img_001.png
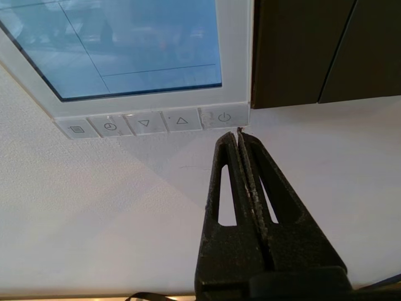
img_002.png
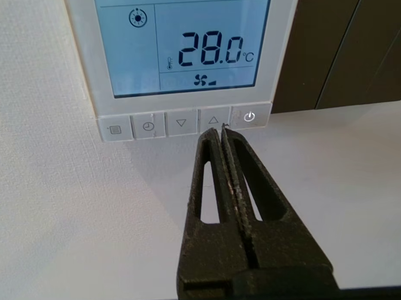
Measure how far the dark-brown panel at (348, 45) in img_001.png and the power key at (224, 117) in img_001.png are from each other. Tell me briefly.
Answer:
Close to 2.1 inches.
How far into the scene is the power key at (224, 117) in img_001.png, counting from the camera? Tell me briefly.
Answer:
4.7 inches or so.
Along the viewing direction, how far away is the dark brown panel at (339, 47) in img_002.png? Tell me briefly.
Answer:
Approximately 5.5 inches.
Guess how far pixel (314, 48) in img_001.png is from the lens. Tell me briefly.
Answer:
Depth: 3.8 inches.
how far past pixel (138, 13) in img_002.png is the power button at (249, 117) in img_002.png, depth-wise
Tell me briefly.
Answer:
1.7 inches behind.
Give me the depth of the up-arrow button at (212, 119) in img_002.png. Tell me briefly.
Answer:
The up-arrow button at (212, 119) in img_002.png sits about 5.8 inches away.
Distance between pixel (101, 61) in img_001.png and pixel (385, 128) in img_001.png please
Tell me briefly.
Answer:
Around 6.1 inches.
